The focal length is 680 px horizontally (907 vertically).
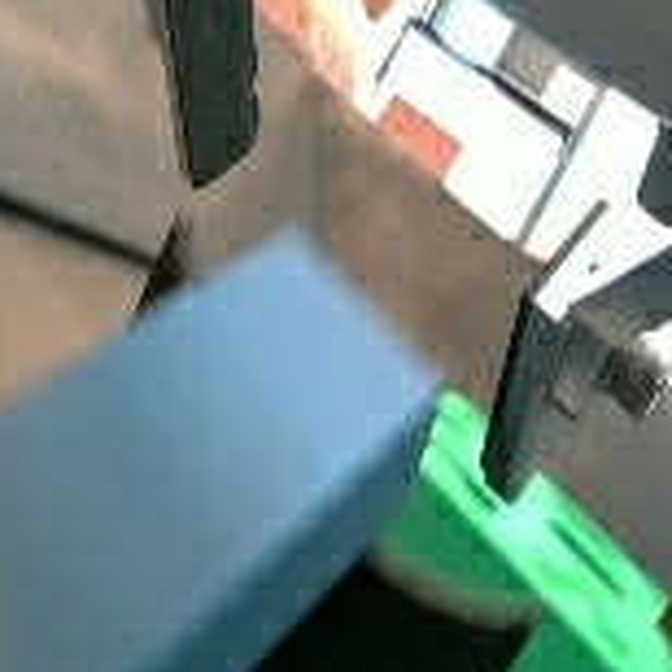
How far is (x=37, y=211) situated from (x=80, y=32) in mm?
99

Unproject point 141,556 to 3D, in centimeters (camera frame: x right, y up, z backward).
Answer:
(-3.1, -2.6, -10.5)

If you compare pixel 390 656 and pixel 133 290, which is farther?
pixel 133 290

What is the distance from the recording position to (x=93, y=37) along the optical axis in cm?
41.5

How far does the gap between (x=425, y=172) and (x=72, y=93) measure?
1.152 ft

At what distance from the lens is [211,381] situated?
0.422 ft

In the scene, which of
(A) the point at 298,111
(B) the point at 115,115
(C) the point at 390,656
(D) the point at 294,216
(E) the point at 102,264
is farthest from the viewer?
(A) the point at 298,111

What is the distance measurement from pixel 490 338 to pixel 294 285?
467mm

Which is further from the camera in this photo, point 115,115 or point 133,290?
point 115,115

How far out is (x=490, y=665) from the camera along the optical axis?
0.450 feet

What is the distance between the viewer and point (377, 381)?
0.448 ft

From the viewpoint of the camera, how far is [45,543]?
10.3 centimetres

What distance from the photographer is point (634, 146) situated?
246.2cm

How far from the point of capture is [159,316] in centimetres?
13.6

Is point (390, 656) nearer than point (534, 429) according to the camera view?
No

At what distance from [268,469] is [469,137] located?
2840 millimetres

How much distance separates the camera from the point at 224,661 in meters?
0.11

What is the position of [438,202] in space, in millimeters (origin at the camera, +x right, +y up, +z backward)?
(94, 91, -640)

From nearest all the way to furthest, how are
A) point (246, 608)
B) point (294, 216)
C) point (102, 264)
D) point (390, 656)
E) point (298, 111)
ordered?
point (246, 608) < point (390, 656) < point (102, 264) < point (294, 216) < point (298, 111)

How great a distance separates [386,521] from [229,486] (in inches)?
1.57

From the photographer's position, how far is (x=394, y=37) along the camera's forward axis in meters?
3.02

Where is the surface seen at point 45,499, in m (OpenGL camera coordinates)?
(-0.047, -0.020, -0.108)
